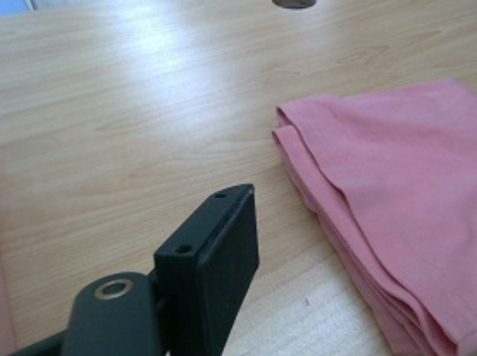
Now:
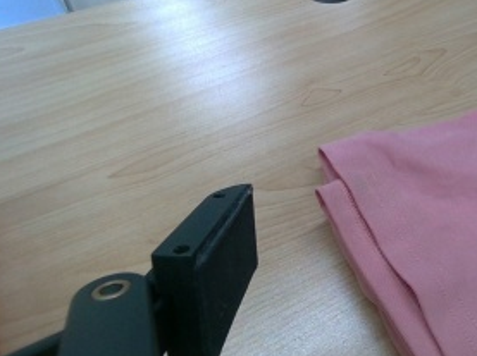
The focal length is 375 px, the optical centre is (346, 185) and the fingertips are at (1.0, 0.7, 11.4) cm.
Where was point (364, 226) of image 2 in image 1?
[309, 155]
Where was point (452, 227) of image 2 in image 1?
[379, 160]
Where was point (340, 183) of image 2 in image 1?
[292, 127]
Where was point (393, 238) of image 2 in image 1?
[332, 164]
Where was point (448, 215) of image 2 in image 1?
[377, 152]
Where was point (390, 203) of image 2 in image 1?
[331, 142]
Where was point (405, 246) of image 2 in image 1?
[341, 169]
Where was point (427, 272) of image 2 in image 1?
[356, 184]
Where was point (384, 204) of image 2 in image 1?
[326, 142]
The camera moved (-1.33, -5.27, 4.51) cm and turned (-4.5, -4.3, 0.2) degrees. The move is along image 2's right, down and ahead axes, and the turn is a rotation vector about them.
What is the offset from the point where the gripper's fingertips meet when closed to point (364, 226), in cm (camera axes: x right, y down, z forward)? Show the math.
Same point in image 1: (309, 155)
Lens distortion: small
Corrected for the turn = (309, 155) rotated by (4.5, 4.3, -0.2) degrees = (337, 125)
Shift in y = 125 - 226 = -101 px
Pixels from centre = 125 - 185 = -60 px
Depth = (focal length * move down - pixels from centre * move ahead) / shift = (375 * (-5.27) - (-60) * 4.51) / (-101) = (-1976.25 - (-270.6)) / (-101) = -1705.65 / (-101) = 16.9 cm
Right of the camera = (x - centre x) * depth / focal length = (364 - 346) * 16.9 / 375 = 0.8 cm
Down from the camera = (y - centre y) * depth / focal length = (226 - 185) * 16.9 / 375 = 1.8 cm
Offset = (right, down, depth) - fingertips = (0.8, 1.8, 16.9) - (1.0, 0.7, 11.4) = (-0.2, 1.1, 5.5) cm
Would the fingertips close on that exact spot? no
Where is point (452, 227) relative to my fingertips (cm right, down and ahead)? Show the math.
Same point in image 1: (379, 160)
Lens distortion: small
Corrected for the turn = (379, 160) rotated by (4.5, 4.3, -0.2) degrees = (408, 130)
Shift in y = 130 - 227 = -97 px
Pixels from centre = 130 - 185 = -55 px
Depth = (focal length * move down - pixels from centre * move ahead) / shift = (375 * (-5.27) - (-55) * 4.51) / (-97) = (-1976.25 - (-248.05)) / (-97) = -1728.2 / (-97) = 17.8 cm
Right of the camera = (x - centre x) * depth / focal length = (452 - 346) * 17.8 / 375 = 5.0 cm
Down from the camera = (y - centre y) * depth / focal length = (227 - 185) * 17.8 / 375 = 2.0 cm
Offset = (right, down, depth) - fingertips = (5.0, 2.0, 17.8) - (1.0, 0.7, 11.4) = (4.0, 1.3, 6.4) cm
Would the fingertips close on that exact spot? no
